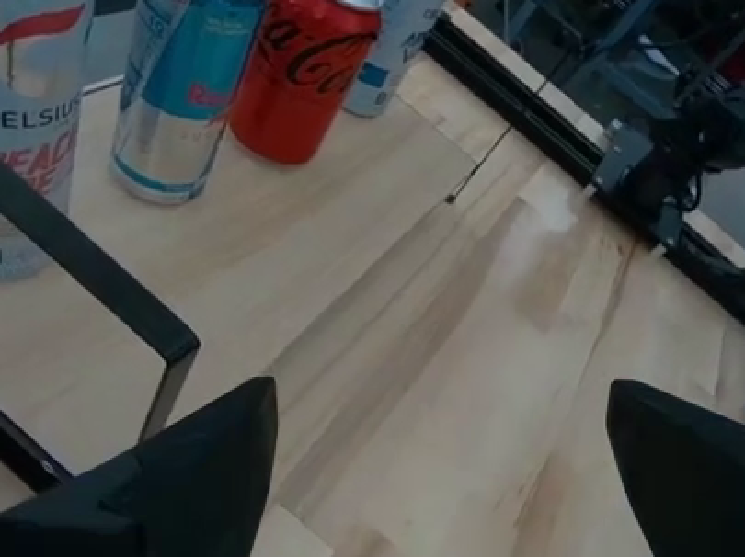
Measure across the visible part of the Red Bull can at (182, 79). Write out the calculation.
Actual size: about 5.0 cm
Edge pixels: (127, 68), (235, 91)
Size in pixels = sqrt((235 - 127)^2 + (91 - 68)^2) = 110 px
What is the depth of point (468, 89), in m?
0.71
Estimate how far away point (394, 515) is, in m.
0.35
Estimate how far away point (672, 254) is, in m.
0.70
